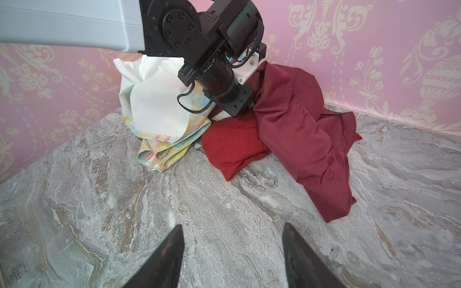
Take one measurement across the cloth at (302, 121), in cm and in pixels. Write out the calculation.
True size ≈ 26.7 cm
Endpoints: (259, 67), (348, 179)
Size in pixels = sqrt((348 - 259)^2 + (179 - 67)^2) = 143 px
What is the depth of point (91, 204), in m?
0.36
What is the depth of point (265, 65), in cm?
31.9
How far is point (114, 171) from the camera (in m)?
0.41
